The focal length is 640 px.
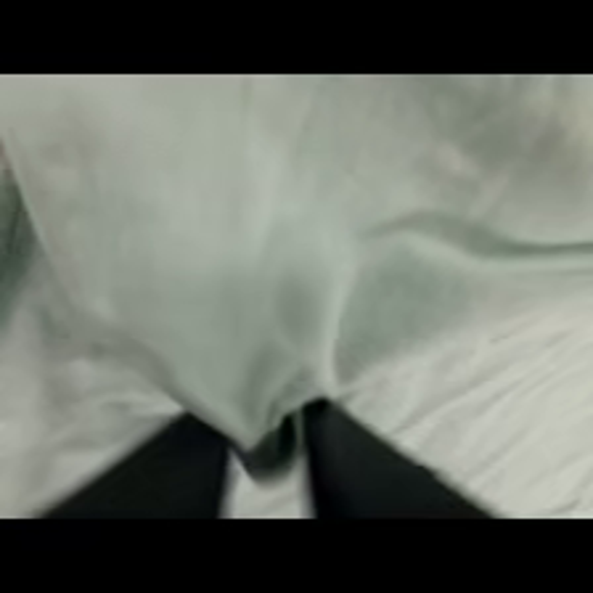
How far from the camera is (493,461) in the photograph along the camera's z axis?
32.2cm

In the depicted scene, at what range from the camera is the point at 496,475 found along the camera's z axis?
33.0 centimetres

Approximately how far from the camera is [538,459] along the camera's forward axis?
34.2 cm

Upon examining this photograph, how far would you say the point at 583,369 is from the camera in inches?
12.27

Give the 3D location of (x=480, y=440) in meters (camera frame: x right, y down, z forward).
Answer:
(0.098, 0.065, 0.306)

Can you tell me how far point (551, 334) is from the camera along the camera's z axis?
28.3cm

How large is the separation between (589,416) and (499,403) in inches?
3.14

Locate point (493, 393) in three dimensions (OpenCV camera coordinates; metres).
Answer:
(0.099, 0.039, 0.288)

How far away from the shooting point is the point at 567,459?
35.7 cm

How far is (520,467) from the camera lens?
33.7cm

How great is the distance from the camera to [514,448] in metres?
0.325

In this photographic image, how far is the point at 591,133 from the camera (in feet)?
0.742

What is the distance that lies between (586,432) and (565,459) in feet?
0.063

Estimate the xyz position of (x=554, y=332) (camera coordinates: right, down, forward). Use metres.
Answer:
(0.124, 0.011, 0.283)
